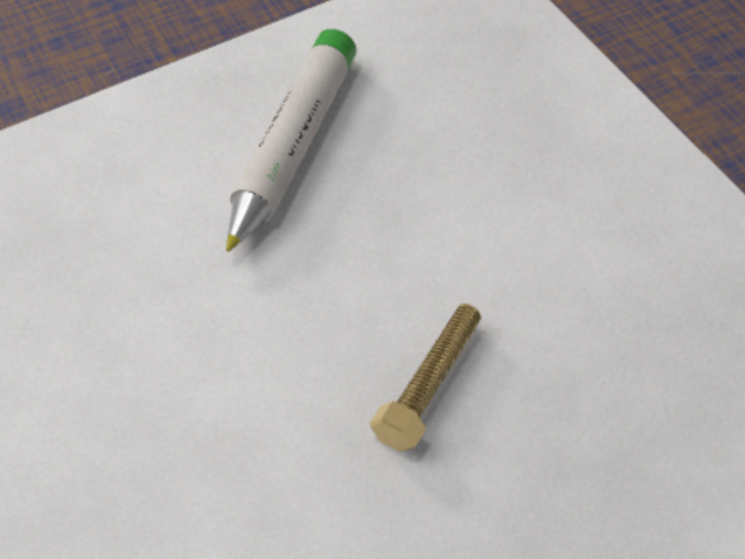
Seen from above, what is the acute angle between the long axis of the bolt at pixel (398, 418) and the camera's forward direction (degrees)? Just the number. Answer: 27
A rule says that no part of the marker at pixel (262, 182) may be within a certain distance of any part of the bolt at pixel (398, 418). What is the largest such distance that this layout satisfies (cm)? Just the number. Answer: 6.5
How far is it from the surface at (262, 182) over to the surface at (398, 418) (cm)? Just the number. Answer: 9.1
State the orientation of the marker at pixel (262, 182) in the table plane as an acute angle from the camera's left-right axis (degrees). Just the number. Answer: 71
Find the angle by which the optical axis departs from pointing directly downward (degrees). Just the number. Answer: 36
